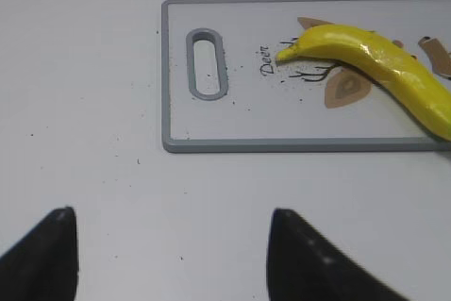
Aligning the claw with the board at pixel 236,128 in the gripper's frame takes 6 centimeters to the right and 9 centimeters down.
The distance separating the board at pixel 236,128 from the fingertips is 32 centimeters.
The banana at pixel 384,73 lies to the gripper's right.
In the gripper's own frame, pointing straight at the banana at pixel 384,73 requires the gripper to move down.
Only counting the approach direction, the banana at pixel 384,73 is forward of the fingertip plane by 34 centimeters.
